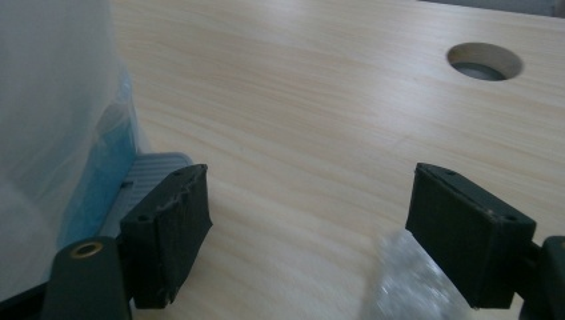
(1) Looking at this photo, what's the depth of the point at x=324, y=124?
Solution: I'd estimate 187 mm.
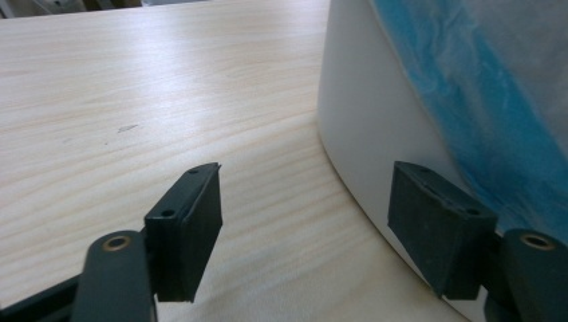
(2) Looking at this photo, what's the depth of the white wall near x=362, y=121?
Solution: I'd estimate 122 mm.
